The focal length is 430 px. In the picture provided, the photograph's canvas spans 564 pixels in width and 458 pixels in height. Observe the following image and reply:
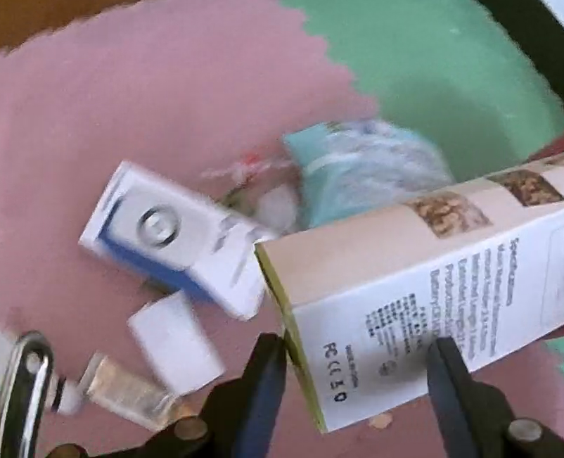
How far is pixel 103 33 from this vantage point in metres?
0.424

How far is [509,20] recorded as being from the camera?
78.6cm

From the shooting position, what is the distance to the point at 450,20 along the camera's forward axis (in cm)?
71.1

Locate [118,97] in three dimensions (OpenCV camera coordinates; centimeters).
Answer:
(-16.8, -13.0, 40.1)

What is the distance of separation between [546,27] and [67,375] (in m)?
1.007

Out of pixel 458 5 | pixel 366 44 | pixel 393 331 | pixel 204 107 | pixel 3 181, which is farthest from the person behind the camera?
pixel 458 5

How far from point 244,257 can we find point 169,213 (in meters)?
0.068

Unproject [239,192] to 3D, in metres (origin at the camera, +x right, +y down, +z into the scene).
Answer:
(-0.040, -0.034, 0.398)

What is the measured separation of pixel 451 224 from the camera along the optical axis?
0.383 ft

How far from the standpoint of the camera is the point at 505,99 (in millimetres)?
668

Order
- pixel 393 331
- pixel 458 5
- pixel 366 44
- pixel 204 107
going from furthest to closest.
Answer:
pixel 458 5
pixel 366 44
pixel 204 107
pixel 393 331

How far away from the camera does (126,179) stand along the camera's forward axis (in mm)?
332

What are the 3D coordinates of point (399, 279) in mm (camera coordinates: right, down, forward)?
(29, 13, 105)

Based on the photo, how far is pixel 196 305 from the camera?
0.348 m

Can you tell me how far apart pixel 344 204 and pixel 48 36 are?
0.375 m

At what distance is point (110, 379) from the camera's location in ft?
0.992

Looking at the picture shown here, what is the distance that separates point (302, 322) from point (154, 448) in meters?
0.048

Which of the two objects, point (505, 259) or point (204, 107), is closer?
point (505, 259)

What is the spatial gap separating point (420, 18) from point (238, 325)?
2.007ft

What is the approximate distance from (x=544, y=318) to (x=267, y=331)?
26.5 cm

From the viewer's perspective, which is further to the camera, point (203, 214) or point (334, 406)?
point (203, 214)

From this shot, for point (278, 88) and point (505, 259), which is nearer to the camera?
point (505, 259)

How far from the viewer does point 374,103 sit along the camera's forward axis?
1.725 ft
